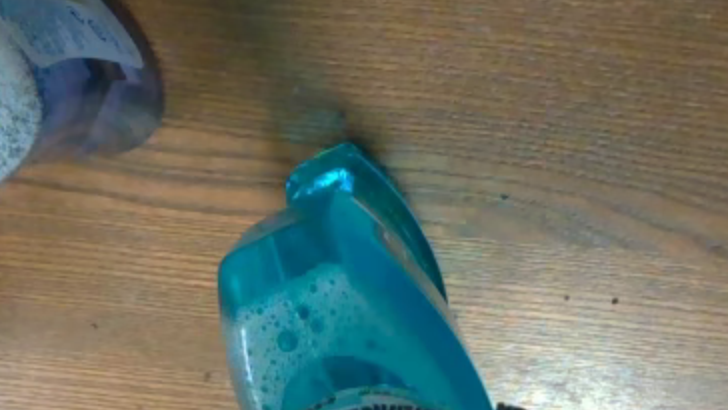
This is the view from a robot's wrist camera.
Looking through the camera, the spot at pixel (25, 327) is about 24cm away.
In camera coordinates, the spot at pixel (277, 245) has a depth of 10cm.
The camera is separated from the spot at pixel (109, 213) by 23cm.
Measured from the camera, the spot at pixel (623, 91) is 22cm away.
The depth of the spot at pixel (621, 113) is 23cm.
